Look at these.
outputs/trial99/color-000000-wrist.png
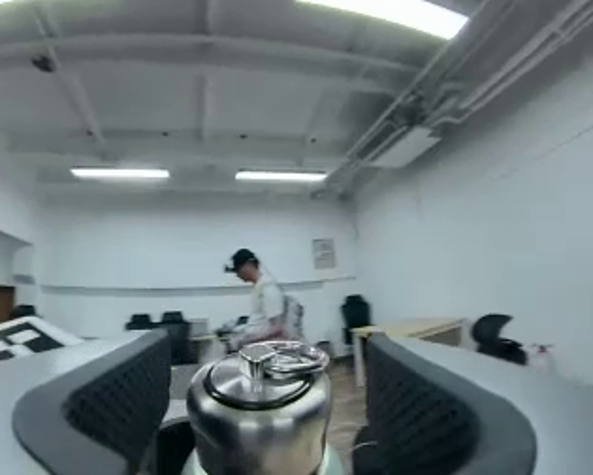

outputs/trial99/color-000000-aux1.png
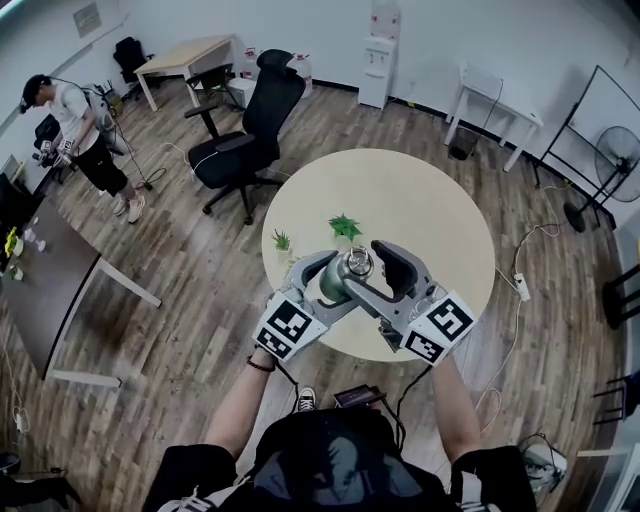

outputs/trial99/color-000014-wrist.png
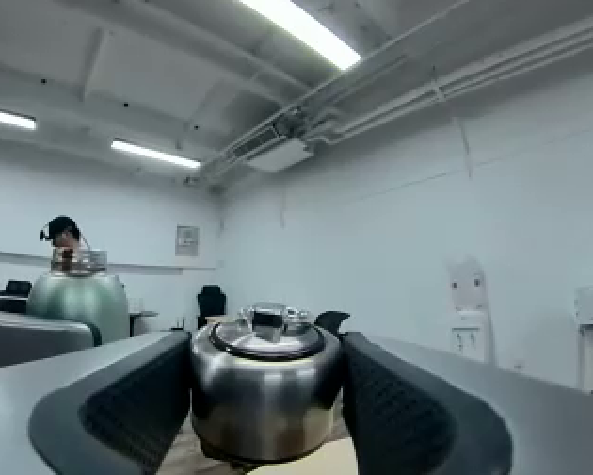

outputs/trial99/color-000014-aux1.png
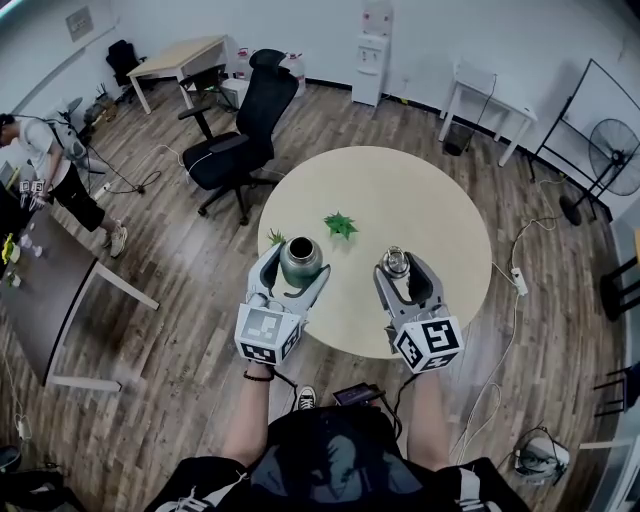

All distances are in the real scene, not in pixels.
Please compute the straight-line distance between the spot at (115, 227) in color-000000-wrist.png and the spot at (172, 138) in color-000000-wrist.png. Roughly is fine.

approx 1.9 metres

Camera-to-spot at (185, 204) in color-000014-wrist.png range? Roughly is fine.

4.9 metres from the camera.

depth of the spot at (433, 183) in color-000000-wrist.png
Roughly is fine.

Close to 3.5 metres.

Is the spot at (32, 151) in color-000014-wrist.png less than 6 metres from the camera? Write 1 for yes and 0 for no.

1

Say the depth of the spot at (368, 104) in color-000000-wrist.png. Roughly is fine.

That's 3.4 metres.

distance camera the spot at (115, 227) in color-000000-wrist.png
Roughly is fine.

The spot at (115, 227) in color-000000-wrist.png sits about 4.3 metres away.

